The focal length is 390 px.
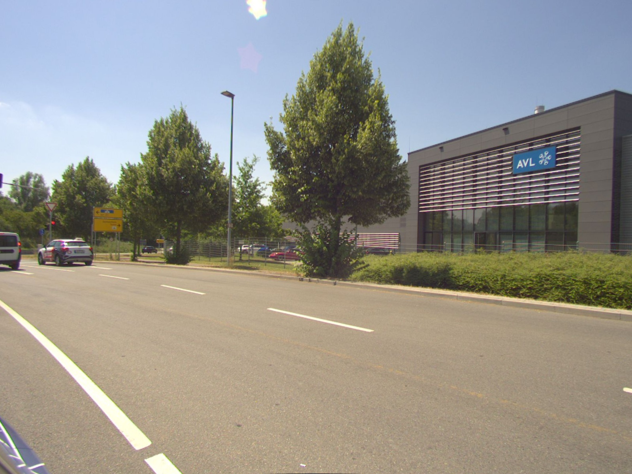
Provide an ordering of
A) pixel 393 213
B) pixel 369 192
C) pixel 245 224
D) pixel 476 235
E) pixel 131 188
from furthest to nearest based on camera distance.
pixel 245 224 → pixel 476 235 → pixel 131 188 → pixel 393 213 → pixel 369 192

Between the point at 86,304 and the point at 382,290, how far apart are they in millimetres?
7156

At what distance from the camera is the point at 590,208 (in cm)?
2478

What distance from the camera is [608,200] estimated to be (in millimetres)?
23780

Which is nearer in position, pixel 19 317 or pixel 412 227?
pixel 19 317

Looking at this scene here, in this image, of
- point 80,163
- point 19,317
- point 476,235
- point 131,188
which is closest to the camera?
point 19,317

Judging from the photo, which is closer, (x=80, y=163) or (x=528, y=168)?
(x=528, y=168)

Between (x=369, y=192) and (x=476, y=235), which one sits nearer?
(x=369, y=192)

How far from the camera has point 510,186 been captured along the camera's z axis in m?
30.8

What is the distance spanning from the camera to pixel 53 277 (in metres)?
16.1

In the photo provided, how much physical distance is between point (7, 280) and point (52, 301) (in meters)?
7.41

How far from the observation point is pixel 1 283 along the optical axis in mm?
14031

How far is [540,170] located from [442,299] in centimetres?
2550

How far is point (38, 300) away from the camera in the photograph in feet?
32.6

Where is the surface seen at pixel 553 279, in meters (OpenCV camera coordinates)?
(6.96, 1.19, 11.50)

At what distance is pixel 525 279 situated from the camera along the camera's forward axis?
1211 cm

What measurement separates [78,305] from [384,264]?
456 inches

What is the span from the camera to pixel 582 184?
2518cm

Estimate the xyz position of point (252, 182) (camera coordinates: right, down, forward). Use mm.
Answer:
(-6181, -5205, 38739)

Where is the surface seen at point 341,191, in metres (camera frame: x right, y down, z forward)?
(0.88, -1.51, 13.37)

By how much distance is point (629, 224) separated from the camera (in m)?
23.6

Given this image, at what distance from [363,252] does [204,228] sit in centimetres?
1629

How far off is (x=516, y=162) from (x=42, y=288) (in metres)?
30.6
